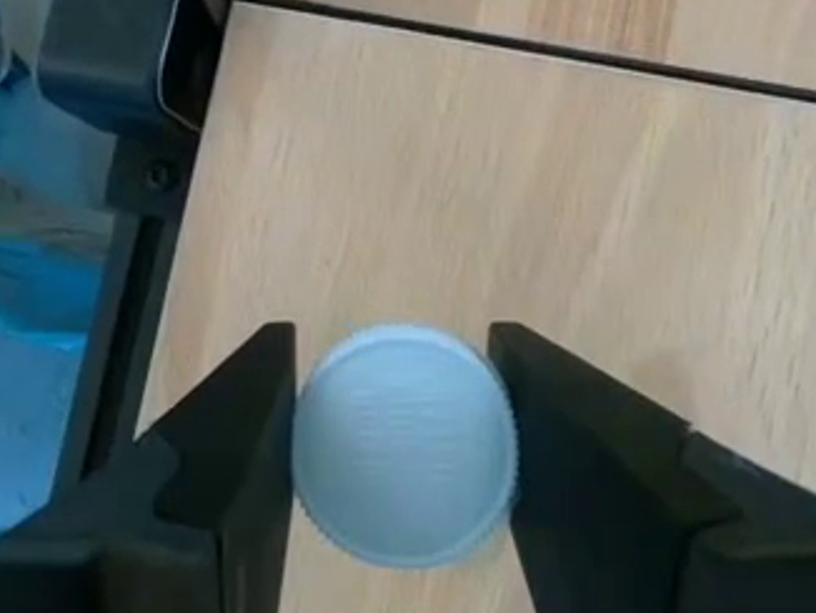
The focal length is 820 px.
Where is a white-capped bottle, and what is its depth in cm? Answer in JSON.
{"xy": [404, 444], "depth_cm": 9.0}
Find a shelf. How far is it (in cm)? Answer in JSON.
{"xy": [814, 291], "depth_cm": 14.8}
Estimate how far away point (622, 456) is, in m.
0.069
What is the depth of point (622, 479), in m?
0.067
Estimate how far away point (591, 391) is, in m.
0.084
